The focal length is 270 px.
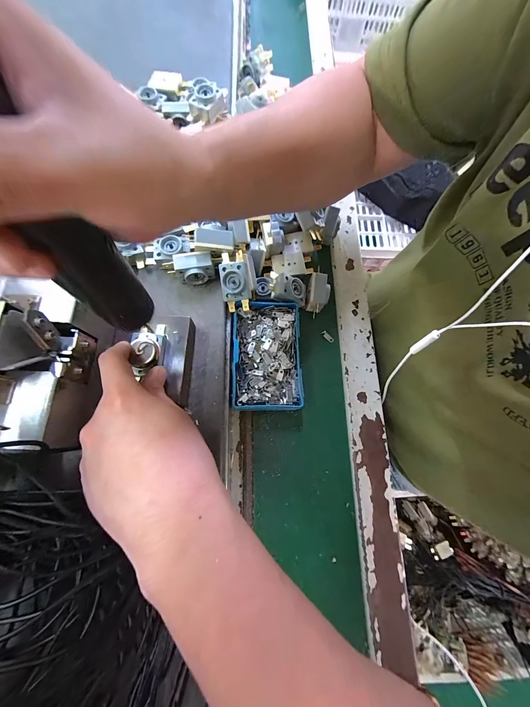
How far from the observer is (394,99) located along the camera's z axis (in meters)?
0.203

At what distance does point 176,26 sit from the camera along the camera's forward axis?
0.384 m

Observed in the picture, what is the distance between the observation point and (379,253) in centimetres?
59.8

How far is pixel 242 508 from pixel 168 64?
60.2cm

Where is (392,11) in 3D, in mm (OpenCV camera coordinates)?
(416, -1114, 878)

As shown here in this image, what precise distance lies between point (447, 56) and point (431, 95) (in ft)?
0.063

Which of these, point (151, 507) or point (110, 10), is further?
point (110, 10)

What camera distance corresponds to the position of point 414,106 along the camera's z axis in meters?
0.201

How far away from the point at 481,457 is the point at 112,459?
268 mm

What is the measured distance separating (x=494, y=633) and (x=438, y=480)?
73.6 cm

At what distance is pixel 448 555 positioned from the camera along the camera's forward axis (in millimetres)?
607

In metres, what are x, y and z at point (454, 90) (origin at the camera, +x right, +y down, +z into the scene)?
(0.130, -0.180, 0.185)

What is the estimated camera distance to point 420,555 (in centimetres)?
61.5

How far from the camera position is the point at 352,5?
0.822 m

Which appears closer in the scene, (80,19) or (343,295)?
(343,295)

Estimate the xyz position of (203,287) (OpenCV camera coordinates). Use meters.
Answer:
(-0.066, -0.071, 0.288)

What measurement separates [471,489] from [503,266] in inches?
7.01

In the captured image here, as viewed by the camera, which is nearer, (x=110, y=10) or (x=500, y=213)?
(x=500, y=213)

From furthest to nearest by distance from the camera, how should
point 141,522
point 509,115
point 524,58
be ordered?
point 509,115 > point 524,58 > point 141,522

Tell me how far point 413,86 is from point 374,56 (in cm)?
4.6

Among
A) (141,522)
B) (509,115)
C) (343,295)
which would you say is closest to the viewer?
(141,522)

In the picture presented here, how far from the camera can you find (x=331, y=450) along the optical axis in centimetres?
28.2

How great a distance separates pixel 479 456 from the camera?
0.721 feet
